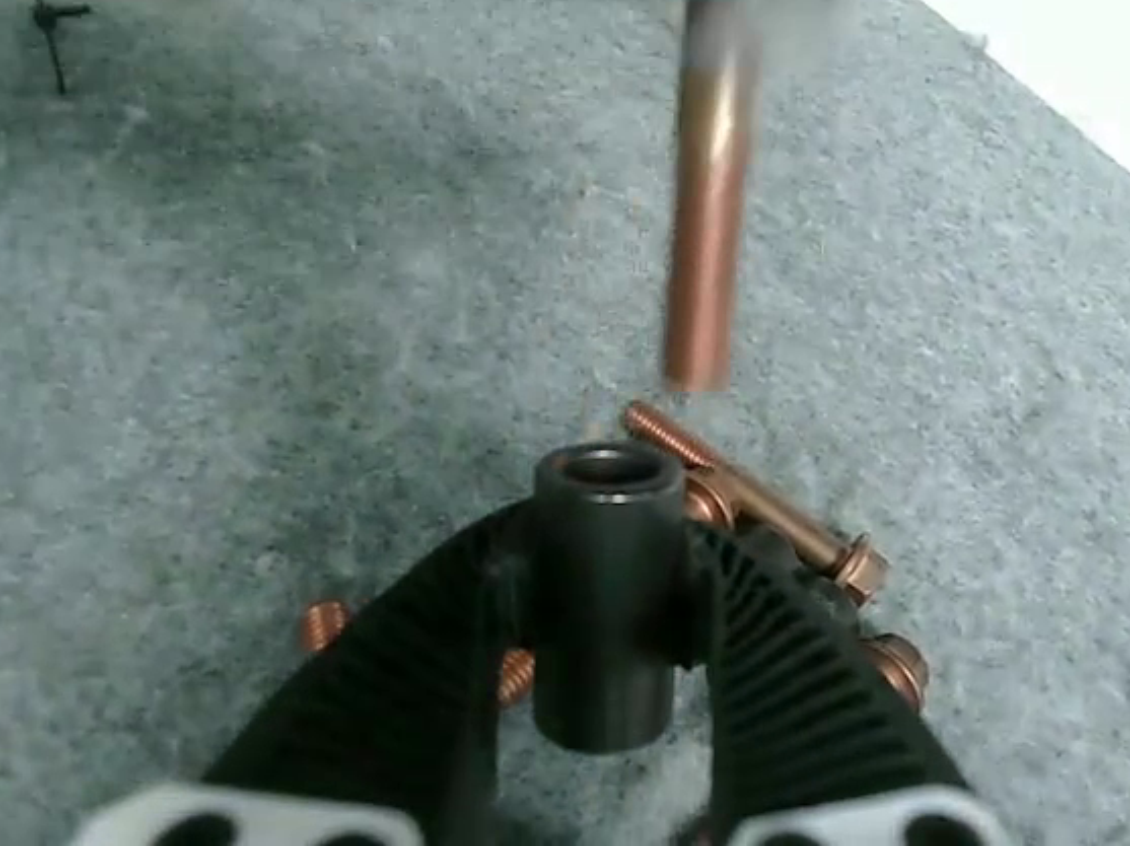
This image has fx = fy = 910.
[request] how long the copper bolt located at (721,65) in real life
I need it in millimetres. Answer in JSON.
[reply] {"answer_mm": 44}
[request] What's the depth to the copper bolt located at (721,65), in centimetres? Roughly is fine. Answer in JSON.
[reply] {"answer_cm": 10}
